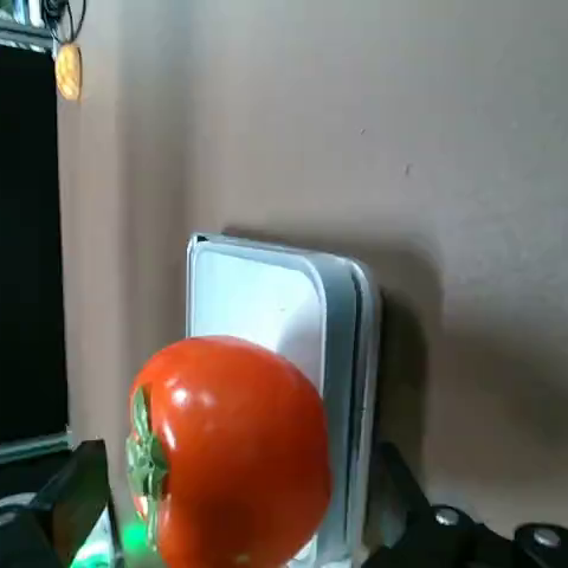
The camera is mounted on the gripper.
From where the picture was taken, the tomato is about 13.3 centimeters away.
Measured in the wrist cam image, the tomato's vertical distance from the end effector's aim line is 0.1 centimeters down.
